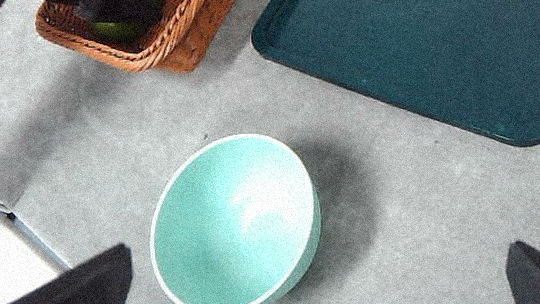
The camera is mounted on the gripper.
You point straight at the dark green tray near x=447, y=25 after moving 9.7 cm right and 1.0 cm up.
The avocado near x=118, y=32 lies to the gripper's left.
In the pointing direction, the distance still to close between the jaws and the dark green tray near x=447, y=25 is 28.7 cm.
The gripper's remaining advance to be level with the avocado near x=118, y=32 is 38.5 cm.
